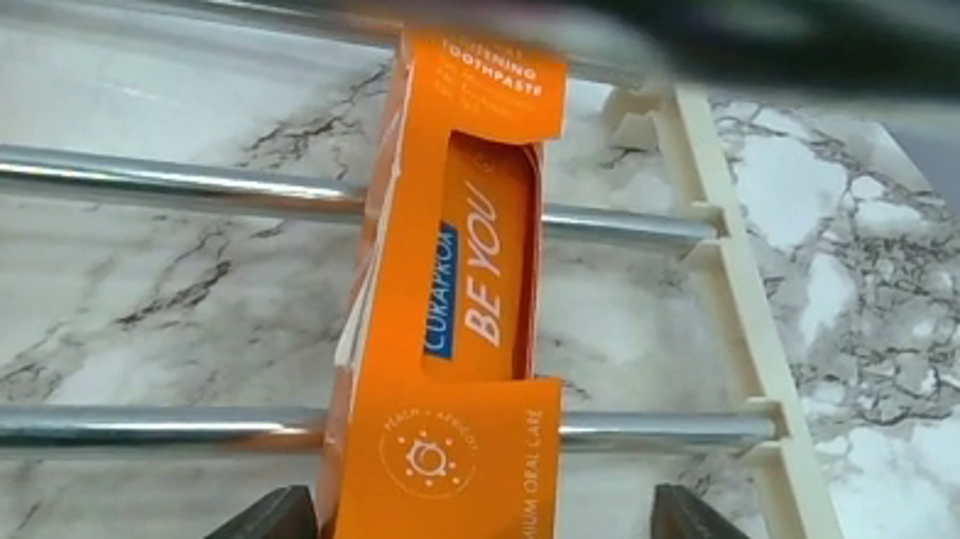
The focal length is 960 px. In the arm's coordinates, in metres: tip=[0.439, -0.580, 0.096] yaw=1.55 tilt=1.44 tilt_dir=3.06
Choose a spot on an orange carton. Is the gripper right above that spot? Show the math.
Orange carton: pixel (444, 425)
Spot straight below the gripper: (467, 520)
Gap right in the image: about -0.004 m
Gap up in the image: about 0.016 m
Image right, in the arm's axes = (cos(yaw), sin(yaw)) = (cos(1.55), sin(1.55)) = (0.021, 1.000)
Image up, in the arm's axes = (-sin(yaw), cos(yaw)) = (-1.000, 0.021)
Move = gap right * image right + gap up * image up = -0.004 * (0.021, 1.000) + 0.016 * (-1.000, 0.021) = (-0.016, -0.004) m
Goal = tip + move = (0.439, -0.580) + (-0.016, -0.004) = (0.423, -0.584) m
Length of the move = sqrt((-0.016)^2 + (-0.004)^2) = 0.016 m
Lined up (within 0.02 m)? 0.016 < 0.02, so yes
